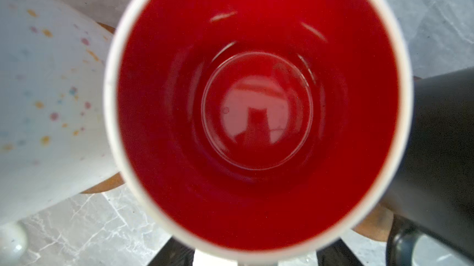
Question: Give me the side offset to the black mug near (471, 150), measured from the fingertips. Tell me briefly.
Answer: Probably 6.3 cm right.

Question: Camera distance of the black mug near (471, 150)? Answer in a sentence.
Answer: I'd say 5.5 cm.

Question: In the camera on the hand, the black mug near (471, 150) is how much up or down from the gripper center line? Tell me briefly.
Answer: Looks like 5.7 cm up.

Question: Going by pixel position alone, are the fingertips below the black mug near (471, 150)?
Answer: Yes.

